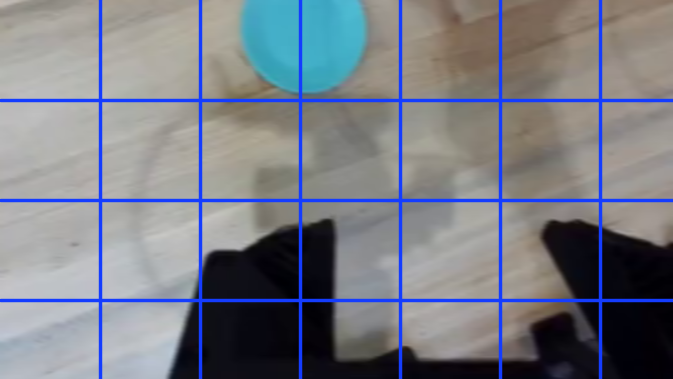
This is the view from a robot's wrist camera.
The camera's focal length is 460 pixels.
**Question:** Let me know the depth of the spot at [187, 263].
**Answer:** 44.3 centimetres.

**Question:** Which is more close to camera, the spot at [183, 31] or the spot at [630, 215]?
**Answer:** The spot at [183, 31].

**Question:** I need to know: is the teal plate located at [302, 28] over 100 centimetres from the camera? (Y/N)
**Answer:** N.

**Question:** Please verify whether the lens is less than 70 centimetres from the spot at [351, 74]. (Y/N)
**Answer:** Y.

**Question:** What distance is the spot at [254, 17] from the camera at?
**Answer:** 42.3 centimetres.

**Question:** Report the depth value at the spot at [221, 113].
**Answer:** 43.4 centimetres.

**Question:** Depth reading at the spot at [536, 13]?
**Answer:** 46.0 centimetres.

